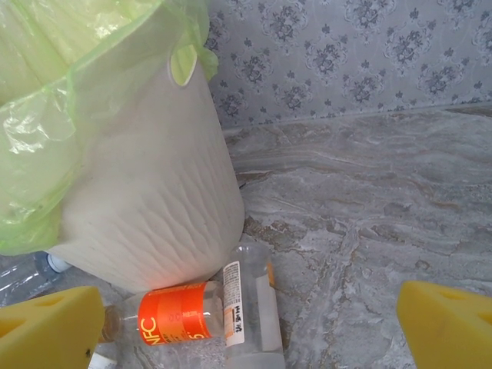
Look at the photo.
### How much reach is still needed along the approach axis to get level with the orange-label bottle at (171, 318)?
15.1 centimeters

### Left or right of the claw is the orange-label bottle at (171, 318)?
left

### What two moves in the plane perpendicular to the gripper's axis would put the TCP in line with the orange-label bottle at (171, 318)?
7.8 centimeters left, then 18.4 centimeters down

